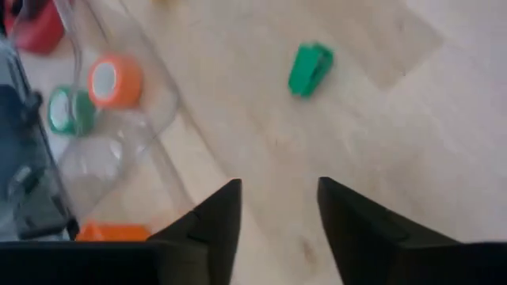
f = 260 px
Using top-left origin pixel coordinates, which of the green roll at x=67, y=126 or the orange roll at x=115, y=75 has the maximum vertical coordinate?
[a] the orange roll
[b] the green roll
b

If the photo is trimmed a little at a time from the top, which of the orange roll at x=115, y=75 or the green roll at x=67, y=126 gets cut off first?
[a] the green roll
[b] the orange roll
b

